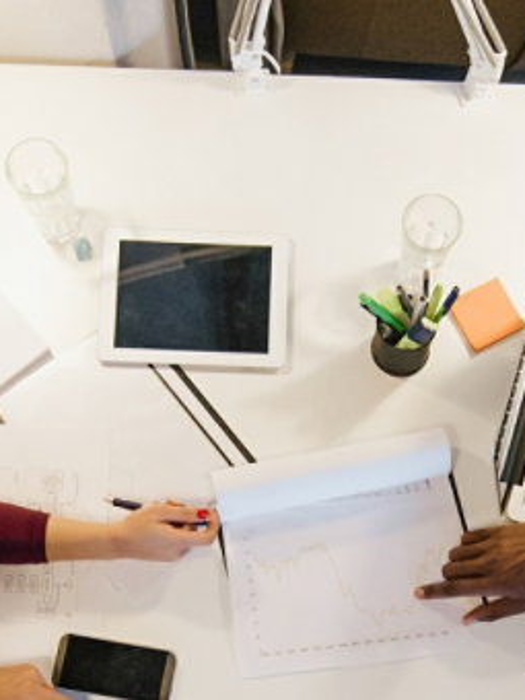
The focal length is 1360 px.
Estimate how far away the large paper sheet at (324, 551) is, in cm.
155.1
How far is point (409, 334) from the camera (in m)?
1.549
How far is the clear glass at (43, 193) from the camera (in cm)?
164.3
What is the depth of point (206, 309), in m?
1.644
